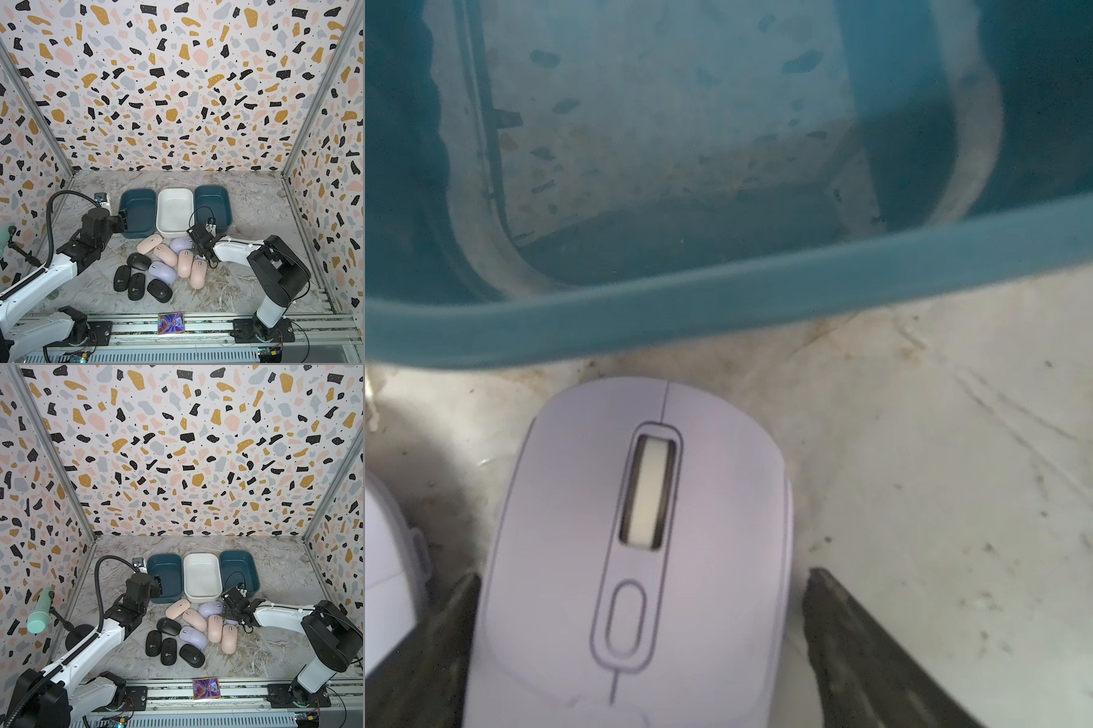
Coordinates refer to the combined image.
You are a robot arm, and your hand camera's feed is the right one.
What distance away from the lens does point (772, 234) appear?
0.348 feet

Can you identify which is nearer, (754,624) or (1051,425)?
(754,624)

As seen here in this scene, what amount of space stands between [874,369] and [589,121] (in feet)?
0.307

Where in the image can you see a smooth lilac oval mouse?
(634, 505)

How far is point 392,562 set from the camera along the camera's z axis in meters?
0.074

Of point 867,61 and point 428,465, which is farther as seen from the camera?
point 867,61

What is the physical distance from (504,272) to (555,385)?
0.030 m

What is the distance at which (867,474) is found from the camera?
0.108 m

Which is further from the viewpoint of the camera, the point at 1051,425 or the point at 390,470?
the point at 1051,425

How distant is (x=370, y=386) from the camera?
91 millimetres

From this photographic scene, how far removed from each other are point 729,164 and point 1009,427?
91 mm

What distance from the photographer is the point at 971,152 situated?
4.46 inches

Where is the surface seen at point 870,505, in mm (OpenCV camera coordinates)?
(33, 32, 107)

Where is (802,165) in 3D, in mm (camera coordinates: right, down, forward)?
(17, -47, 109)

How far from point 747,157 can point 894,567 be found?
0.100 m

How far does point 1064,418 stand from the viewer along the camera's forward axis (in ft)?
0.380

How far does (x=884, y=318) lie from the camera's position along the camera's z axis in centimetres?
11.2

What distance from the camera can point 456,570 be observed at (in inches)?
3.60
